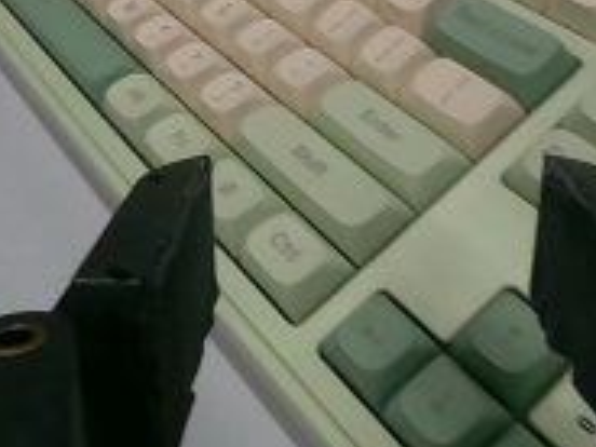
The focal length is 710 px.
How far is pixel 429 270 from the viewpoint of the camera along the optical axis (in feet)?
0.503

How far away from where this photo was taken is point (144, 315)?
71 millimetres

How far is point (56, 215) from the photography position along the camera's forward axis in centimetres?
21.7

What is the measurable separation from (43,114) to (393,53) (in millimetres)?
128

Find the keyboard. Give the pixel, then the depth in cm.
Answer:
[325,17], 19.4 cm

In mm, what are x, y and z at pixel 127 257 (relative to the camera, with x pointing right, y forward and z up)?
(-18, 76, -3)

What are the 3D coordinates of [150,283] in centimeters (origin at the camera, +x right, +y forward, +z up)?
(-1.5, 7.2, -0.6)

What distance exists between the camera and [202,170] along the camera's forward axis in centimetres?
9.8

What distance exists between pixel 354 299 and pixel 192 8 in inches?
4.31

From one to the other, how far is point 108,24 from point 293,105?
7.6 centimetres

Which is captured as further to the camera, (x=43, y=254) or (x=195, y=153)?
(x=43, y=254)

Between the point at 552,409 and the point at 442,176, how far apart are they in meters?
0.055

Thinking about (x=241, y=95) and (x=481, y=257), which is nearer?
(x=481, y=257)

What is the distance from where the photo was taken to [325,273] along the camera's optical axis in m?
0.155

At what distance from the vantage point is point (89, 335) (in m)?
0.072

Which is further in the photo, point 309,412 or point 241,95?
point 241,95

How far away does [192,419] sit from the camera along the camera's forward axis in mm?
171

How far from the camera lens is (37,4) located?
9.16 inches
